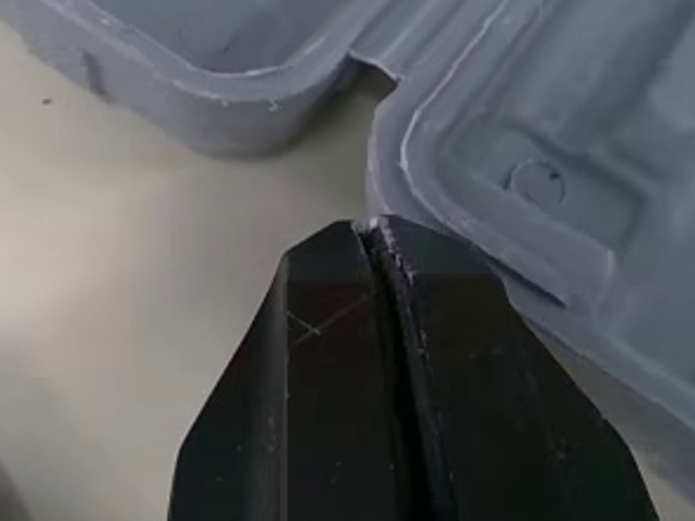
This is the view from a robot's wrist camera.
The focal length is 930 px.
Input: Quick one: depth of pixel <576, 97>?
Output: 132 millimeters, roughly.
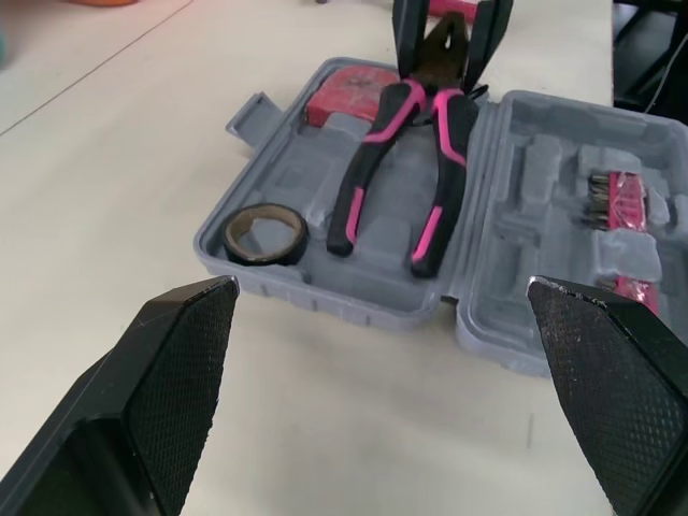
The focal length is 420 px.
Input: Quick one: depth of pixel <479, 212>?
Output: 217 millimeters, roughly.
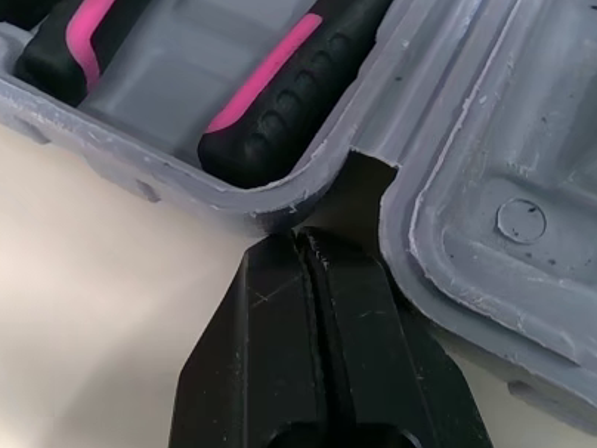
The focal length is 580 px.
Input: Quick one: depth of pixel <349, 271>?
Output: 81 millimeters, roughly.
